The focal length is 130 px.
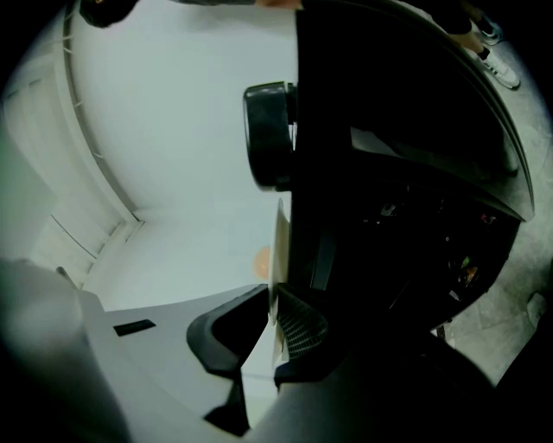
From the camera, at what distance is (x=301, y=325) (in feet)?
0.24

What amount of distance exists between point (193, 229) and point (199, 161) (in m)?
0.57

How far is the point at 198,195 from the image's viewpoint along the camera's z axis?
33.77 inches

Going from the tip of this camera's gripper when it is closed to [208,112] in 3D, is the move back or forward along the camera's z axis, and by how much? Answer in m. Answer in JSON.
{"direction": "forward", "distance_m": 0.385}

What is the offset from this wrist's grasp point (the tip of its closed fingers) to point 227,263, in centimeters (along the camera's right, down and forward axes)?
(-29.6, 21.9, 67.1)

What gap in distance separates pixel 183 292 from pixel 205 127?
0.95m

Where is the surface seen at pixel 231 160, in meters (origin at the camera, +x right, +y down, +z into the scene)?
(-0.250, -0.340, 0.677)

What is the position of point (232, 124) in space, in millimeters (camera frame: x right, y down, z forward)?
(-209, -474, 538)

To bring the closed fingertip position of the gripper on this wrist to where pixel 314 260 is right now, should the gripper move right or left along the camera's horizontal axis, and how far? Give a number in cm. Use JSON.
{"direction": "right", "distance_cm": 3.7}

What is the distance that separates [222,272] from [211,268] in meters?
0.09

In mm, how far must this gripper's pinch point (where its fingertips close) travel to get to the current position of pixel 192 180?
923

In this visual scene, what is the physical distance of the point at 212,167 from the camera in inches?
27.82

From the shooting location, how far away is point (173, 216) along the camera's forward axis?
101.2cm

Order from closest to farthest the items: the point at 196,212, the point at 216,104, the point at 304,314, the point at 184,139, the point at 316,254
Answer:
1. the point at 304,314
2. the point at 316,254
3. the point at 216,104
4. the point at 184,139
5. the point at 196,212

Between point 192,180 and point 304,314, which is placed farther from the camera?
point 192,180

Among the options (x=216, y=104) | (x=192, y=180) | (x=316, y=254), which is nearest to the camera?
(x=316, y=254)

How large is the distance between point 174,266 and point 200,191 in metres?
0.57

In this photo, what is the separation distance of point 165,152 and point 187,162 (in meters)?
0.18

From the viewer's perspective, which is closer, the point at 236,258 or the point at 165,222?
the point at 236,258

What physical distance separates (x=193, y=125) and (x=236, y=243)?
2.507 feet

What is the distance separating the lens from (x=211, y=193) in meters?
0.84

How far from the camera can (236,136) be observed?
0.58 metres

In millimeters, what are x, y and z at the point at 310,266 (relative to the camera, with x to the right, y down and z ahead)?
(28, 36, 97)

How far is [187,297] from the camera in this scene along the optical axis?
62.7 cm

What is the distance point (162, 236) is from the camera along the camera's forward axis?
95.3 cm

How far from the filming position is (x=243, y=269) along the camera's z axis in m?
0.75

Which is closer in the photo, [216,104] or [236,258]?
[216,104]
